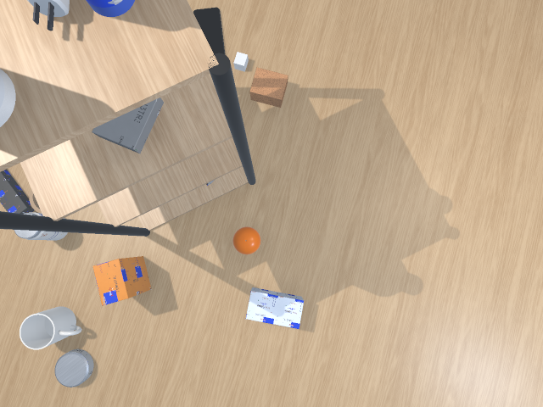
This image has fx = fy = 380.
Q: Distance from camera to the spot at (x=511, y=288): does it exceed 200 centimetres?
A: No
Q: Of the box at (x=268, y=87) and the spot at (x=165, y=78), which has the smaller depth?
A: spot at (x=165, y=78)
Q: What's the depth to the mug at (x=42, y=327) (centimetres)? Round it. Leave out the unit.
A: 99
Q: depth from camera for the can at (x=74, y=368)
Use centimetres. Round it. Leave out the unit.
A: 95
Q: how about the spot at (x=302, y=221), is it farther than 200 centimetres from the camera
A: No
